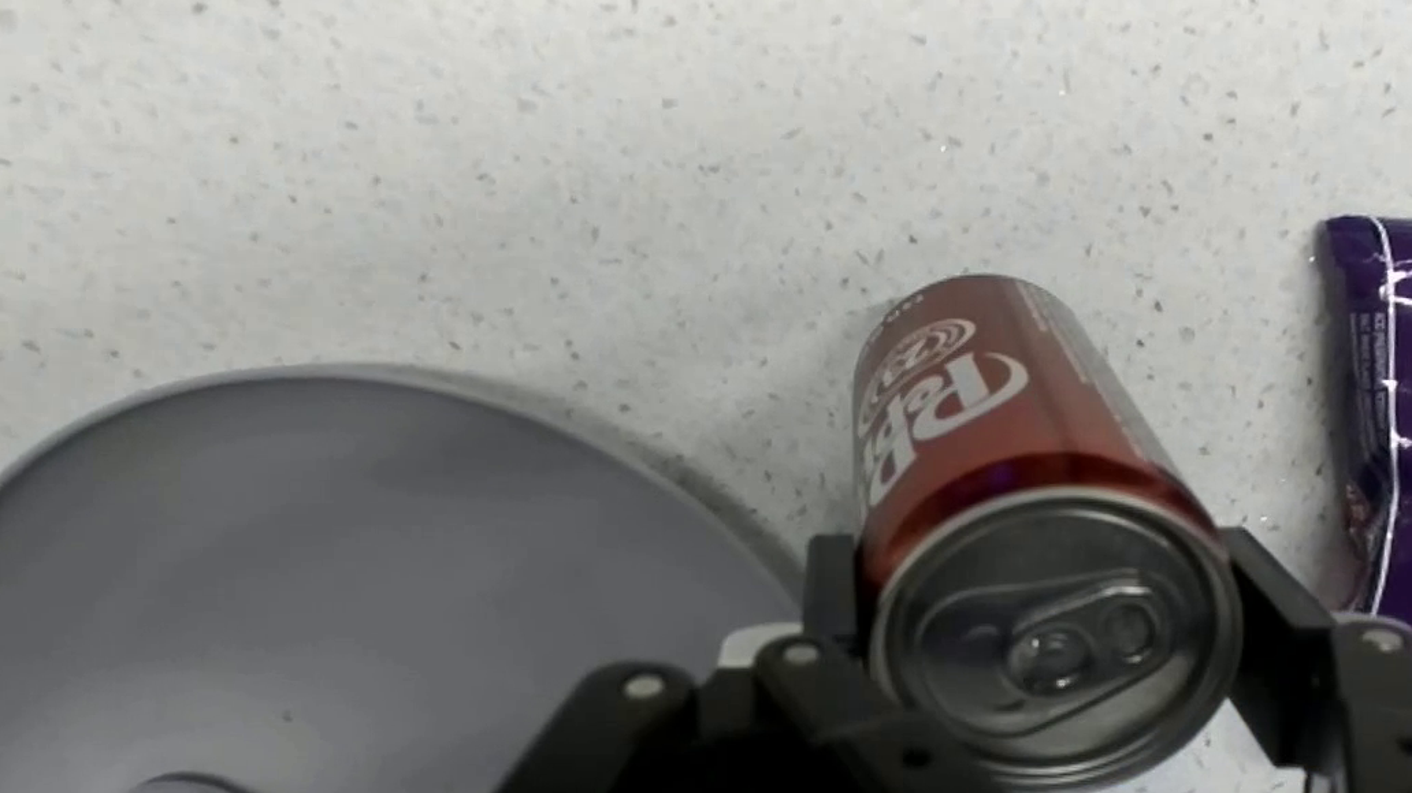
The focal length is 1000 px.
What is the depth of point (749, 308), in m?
0.240
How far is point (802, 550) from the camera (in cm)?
26.4
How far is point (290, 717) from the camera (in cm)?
28.1
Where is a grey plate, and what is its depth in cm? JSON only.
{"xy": [311, 569], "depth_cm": 26.4}
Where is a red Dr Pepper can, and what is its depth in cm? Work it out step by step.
Location: (1047, 572)
Edges: (870, 639), (1158, 445)
Size in the image = √((1158 − 870)² + (639 − 445)²) = 347 px
Actual size ≈ 5.3 cm
Distance from the camera = focal length × actual size / size in the image = 1000 × 5.3 / 347 = 15.3 cm
